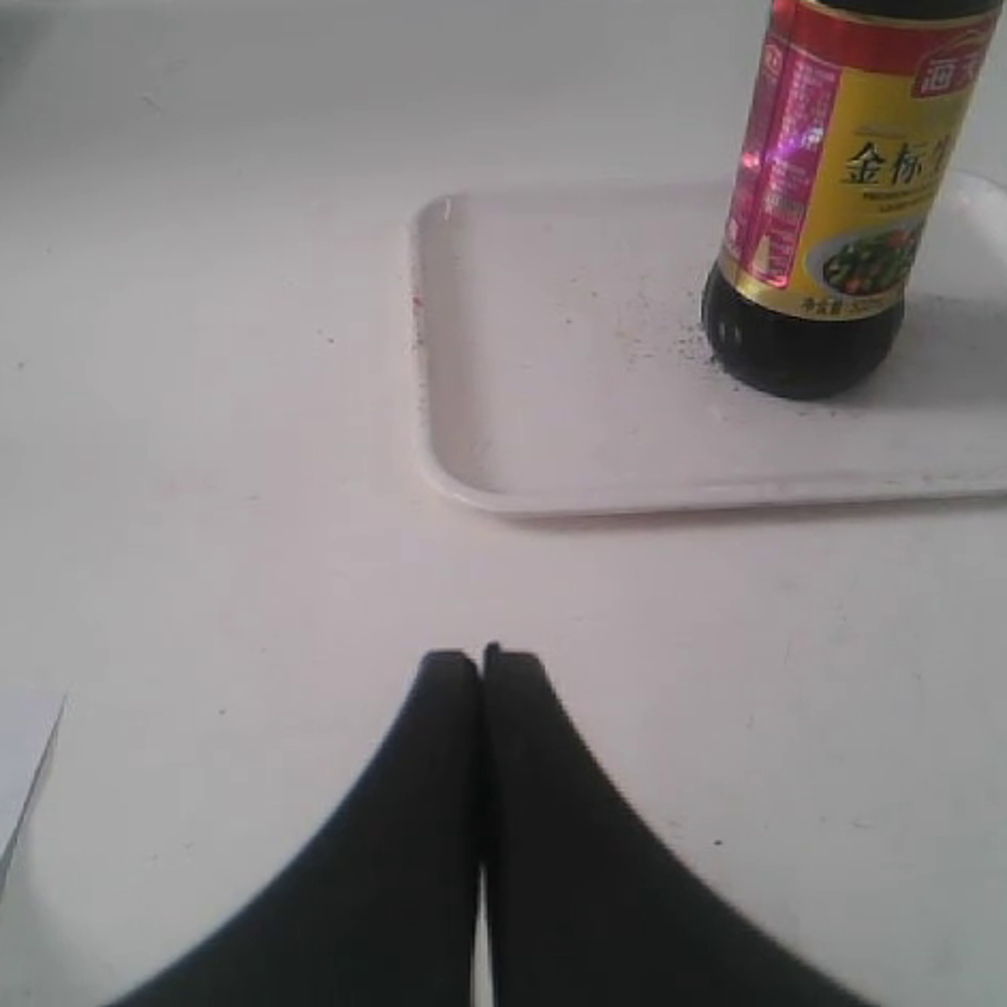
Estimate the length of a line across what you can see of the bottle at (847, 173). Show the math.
Real size: about 5.9 cm
Edge pixels: (745, 140), (934, 202)
Size in the image = sqrt((934 - 745)^2 + (202 - 140)^2) = 199 px
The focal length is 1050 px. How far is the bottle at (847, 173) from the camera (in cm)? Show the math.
Depth = focal length * real size / size in the image = 1050 * 5.9 / 199 = 31.1 cm
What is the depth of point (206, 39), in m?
0.606
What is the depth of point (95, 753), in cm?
26.7
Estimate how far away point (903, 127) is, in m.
0.294
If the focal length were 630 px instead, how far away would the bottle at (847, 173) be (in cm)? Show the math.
Depth = focal length * real size / size in the image = 630 * 5.9 / 199 = 18.7 cm
